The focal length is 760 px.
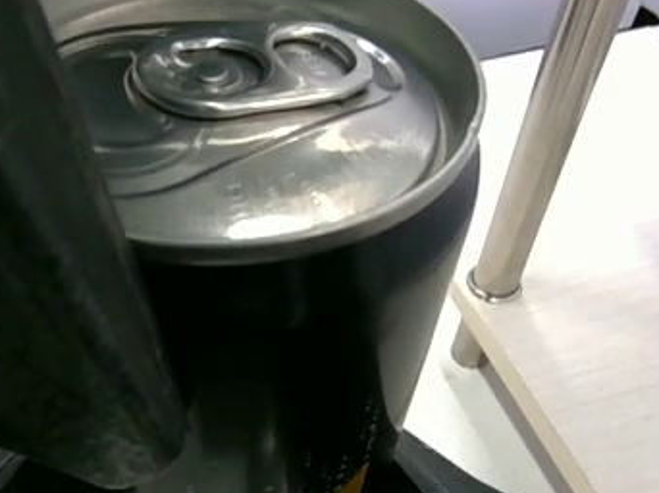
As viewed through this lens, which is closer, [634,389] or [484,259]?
[634,389]

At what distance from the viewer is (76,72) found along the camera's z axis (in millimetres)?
76

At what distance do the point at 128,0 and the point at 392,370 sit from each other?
2.03 inches

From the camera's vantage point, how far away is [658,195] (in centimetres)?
60.9

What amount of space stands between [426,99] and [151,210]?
31 mm

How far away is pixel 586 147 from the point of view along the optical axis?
64.6 cm

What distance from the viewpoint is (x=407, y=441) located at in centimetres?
12.5

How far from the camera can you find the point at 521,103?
682 millimetres

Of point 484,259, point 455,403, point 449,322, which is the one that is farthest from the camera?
point 449,322

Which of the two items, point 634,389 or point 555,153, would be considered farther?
point 634,389

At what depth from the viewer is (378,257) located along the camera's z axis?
0.218 ft

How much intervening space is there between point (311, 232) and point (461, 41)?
3.1cm

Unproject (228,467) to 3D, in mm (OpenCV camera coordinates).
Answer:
(-11, 23, 78)

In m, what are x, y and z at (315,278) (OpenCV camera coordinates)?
(-0.001, 0.003, 0.064)

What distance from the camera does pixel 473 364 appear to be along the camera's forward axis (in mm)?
482

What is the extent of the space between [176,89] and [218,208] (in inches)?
0.63

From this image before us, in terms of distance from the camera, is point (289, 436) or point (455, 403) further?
point (455, 403)

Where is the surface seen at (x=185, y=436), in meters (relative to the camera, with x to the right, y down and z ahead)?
(-0.013, 0.018, 0.069)

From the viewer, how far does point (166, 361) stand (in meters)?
0.06

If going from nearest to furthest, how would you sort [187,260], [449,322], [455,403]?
[187,260]
[455,403]
[449,322]

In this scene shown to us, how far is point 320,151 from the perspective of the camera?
0.229 ft

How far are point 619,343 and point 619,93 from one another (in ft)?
1.13
